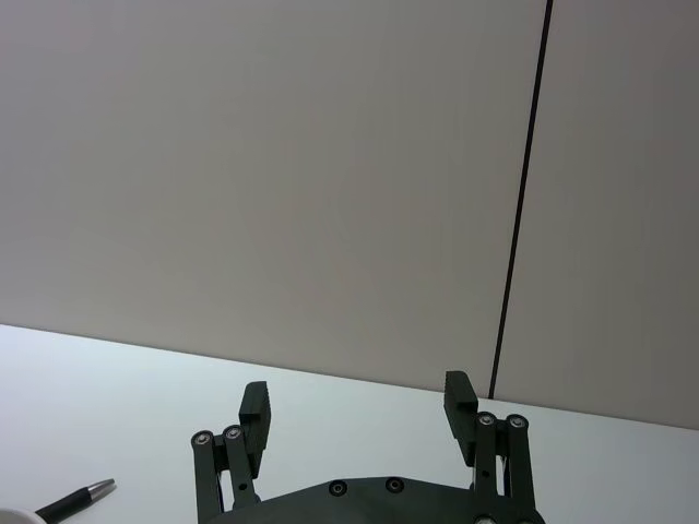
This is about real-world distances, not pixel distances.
Operator: Say how far point (275,209) is from point (533,452).
Robot: ~30.2 cm
Operator: Find the depth of point (109,152).
Robot: ~42.3 cm
Operator: What's the camera's distance to point (61,45)?
Robot: ~39.5 cm
Operator: I want to know how far point (50,430) is from point (317,188).
Robot: ~31.7 cm
Operator: How far from point (78,88) is point (109,152)?
Robot: ~6.3 cm
